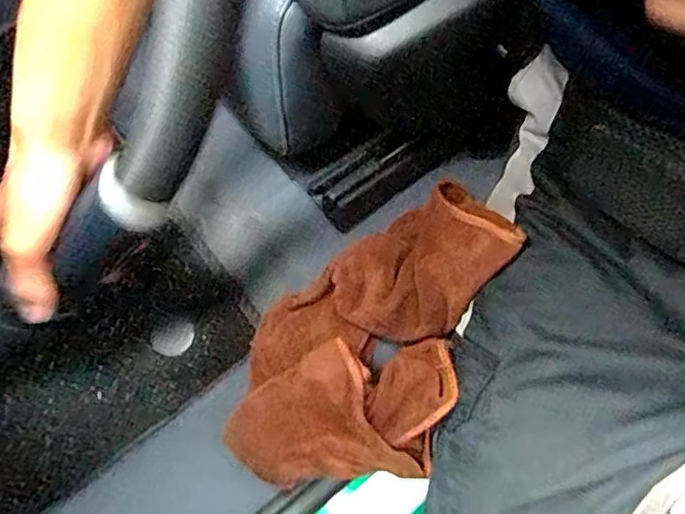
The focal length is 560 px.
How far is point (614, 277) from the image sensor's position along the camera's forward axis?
36.0cm

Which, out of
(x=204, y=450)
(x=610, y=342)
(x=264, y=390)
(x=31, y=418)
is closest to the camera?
(x=610, y=342)

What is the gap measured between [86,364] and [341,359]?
28.1 centimetres

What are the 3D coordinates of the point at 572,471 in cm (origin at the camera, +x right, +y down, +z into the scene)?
(15.3, 14.1, 35.9)

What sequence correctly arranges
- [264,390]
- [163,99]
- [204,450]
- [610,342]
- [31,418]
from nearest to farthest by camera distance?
[163,99], [610,342], [264,390], [204,450], [31,418]

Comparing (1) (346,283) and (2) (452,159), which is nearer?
(1) (346,283)

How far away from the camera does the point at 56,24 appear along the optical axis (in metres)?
0.343

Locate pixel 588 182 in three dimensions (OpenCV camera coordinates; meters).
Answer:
(0.167, -0.050, 0.367)

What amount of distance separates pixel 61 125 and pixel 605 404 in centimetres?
39.1

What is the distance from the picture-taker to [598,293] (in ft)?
1.197

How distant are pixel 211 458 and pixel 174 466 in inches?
1.04

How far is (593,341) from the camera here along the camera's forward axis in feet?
1.187

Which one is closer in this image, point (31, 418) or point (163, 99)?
point (163, 99)

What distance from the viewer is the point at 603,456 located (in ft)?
1.180

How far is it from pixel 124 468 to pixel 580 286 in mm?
354

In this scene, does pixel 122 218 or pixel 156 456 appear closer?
pixel 122 218

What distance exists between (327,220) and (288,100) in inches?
5.04

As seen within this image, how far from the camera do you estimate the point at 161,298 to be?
1.857 feet

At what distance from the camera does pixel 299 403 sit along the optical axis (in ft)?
1.268

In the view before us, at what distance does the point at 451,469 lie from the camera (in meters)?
0.377

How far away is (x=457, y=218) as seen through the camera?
1.391 ft

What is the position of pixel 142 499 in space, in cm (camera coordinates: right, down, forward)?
(-14.2, 17.4, 42.1)

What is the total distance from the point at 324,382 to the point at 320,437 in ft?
0.117
